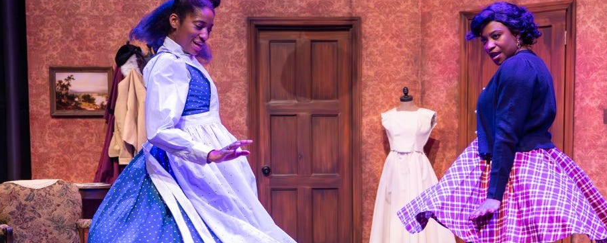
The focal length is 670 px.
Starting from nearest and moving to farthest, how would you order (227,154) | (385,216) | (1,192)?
1. (227,154)
2. (1,192)
3. (385,216)

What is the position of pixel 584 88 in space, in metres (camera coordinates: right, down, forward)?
(1.99, -0.23, 4.67)

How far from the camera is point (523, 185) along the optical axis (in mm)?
2327

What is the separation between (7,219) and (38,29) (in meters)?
1.62

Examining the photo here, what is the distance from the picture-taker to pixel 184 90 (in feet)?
7.74

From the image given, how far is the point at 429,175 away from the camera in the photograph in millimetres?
4994

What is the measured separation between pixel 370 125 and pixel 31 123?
260 cm

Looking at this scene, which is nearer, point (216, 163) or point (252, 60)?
point (216, 163)

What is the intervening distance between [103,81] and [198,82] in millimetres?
2960

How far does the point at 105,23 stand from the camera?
522cm

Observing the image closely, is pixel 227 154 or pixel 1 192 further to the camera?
pixel 1 192

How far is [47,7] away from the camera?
17.1ft

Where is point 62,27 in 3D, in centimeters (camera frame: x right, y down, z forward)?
(-182, -71, 520)

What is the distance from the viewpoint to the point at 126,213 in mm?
2299

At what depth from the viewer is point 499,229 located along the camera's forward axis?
7.60 ft

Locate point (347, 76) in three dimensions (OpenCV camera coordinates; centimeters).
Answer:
(35, -35, 532)

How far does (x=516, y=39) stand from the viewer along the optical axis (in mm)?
2520

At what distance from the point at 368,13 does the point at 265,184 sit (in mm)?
1586

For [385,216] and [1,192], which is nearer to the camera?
[1,192]

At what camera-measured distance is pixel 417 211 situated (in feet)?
7.99

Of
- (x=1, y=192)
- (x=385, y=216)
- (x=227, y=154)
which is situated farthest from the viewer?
(x=385, y=216)

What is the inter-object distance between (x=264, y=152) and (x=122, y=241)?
10.4ft

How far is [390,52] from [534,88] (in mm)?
2927
